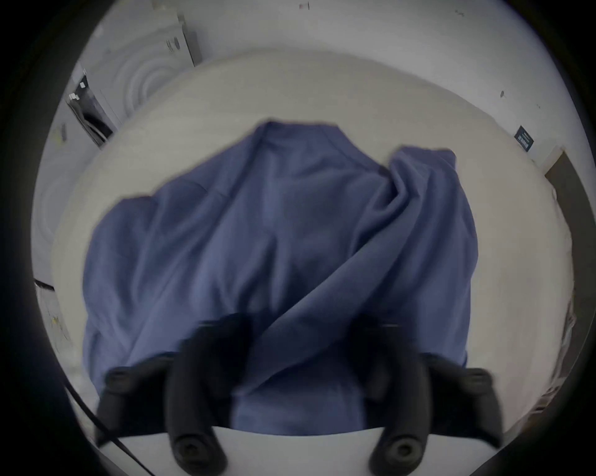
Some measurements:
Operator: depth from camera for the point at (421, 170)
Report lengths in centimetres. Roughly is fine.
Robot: 17 centimetres
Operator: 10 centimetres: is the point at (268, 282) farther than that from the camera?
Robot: yes
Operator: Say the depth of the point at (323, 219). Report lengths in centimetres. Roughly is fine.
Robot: 15 centimetres
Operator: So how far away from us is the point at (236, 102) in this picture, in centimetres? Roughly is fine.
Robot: 19 centimetres
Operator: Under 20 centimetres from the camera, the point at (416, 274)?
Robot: yes
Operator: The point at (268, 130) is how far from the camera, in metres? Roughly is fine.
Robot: 0.19 metres
